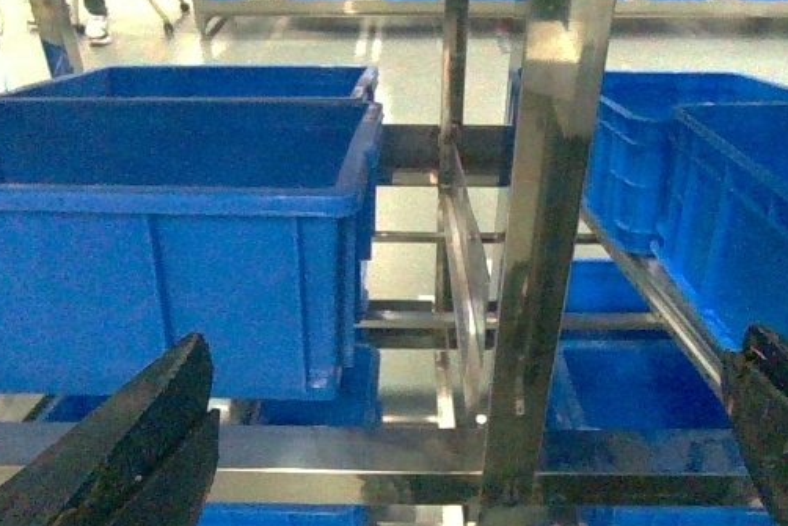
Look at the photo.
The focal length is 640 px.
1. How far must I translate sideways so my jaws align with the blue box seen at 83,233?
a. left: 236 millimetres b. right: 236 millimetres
a
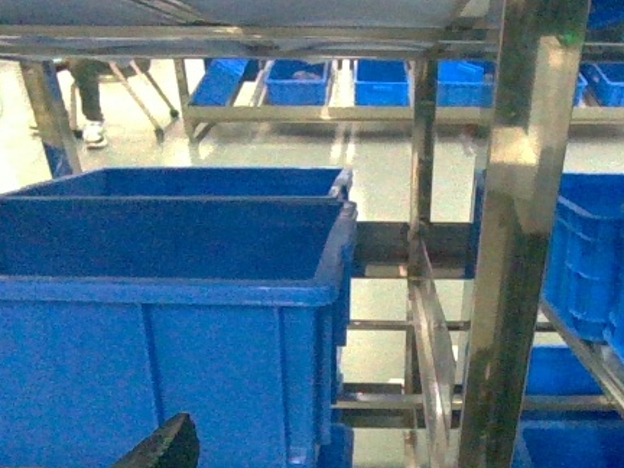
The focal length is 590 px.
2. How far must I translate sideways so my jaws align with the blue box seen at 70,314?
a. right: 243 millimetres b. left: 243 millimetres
b
